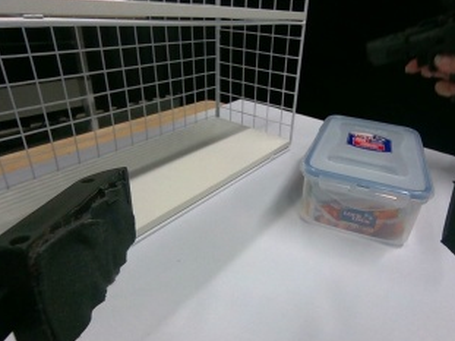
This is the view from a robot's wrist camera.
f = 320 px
Input: For a 20 cm opening, is the box at (366, 177) narrow enough? Return a boolean.
Output: True
Input: Let me check the distance from the lid at (367, 152) to the box at (366, 177).
Output: ~5.8 cm.
